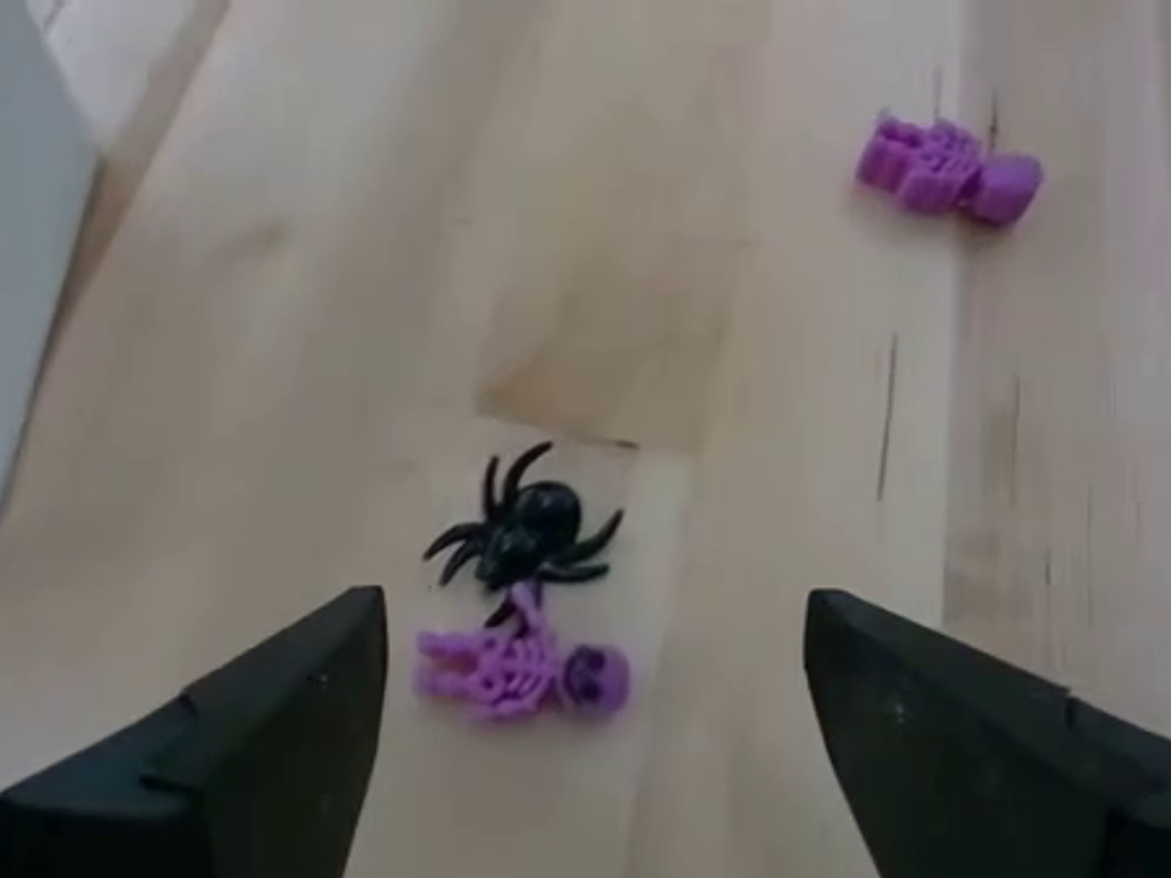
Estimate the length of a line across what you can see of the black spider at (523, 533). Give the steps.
Actual size ≈ 2.3 cm
Edges: (482, 503), (590, 581)
Size in the image = sqrt((590 - 482)^2 + (581 - 503)^2) = 133 px
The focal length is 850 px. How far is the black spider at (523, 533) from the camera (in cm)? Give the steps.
Depth = focal length * actual size / size in the image = 850 * 2.3 / 133 = 14.7 cm
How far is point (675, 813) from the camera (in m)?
0.133
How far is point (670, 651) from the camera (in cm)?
14.3
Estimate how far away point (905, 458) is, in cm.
15.6
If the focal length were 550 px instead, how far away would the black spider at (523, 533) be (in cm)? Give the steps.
Depth = focal length * actual size / size in the image = 550 * 2.3 / 133 = 9.5 cm
